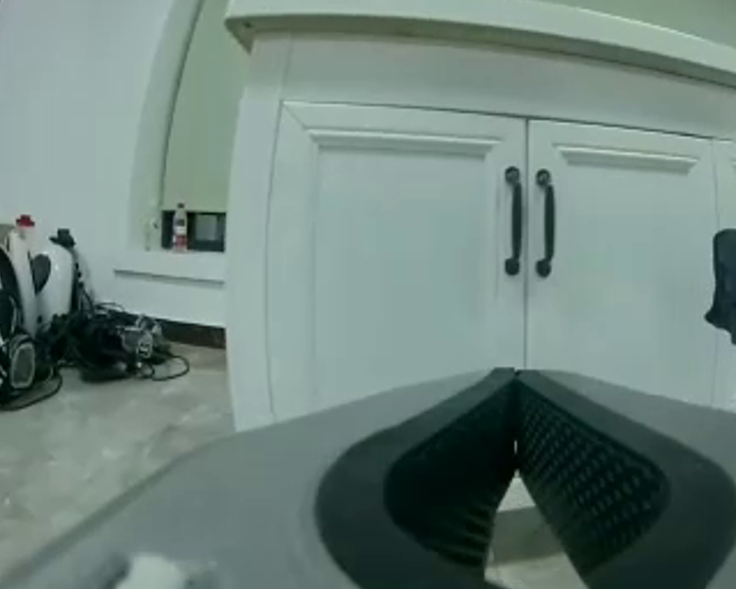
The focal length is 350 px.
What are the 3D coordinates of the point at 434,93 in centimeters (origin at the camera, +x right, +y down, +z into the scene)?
(6.1, -21.8, 33.8)

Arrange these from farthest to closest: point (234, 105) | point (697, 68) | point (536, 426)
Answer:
1. point (234, 105)
2. point (697, 68)
3. point (536, 426)

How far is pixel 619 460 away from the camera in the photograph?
2.45 inches

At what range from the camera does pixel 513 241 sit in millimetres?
334

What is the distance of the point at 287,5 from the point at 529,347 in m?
0.469

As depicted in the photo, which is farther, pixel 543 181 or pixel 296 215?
pixel 296 215

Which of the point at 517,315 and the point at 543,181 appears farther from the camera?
the point at 517,315

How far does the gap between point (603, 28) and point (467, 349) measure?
1.361ft

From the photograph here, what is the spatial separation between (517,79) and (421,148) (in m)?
0.143

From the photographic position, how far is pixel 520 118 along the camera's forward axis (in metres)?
0.327

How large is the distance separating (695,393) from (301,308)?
514 mm

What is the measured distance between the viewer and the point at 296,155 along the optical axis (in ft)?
1.215

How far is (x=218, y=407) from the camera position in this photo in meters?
1.078

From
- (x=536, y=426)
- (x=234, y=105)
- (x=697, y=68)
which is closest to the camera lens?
(x=536, y=426)

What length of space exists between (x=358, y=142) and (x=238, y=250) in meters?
0.173

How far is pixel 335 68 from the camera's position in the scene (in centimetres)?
34.9

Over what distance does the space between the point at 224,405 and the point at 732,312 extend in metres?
1.203

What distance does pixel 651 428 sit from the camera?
63 millimetres

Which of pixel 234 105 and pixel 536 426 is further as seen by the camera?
pixel 234 105

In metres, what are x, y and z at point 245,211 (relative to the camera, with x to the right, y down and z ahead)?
(-0.134, -0.083, 0.387)

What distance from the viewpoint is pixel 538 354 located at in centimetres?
36.6

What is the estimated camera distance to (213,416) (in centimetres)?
102.3

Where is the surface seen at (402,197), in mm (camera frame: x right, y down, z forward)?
(33, -101, 364)
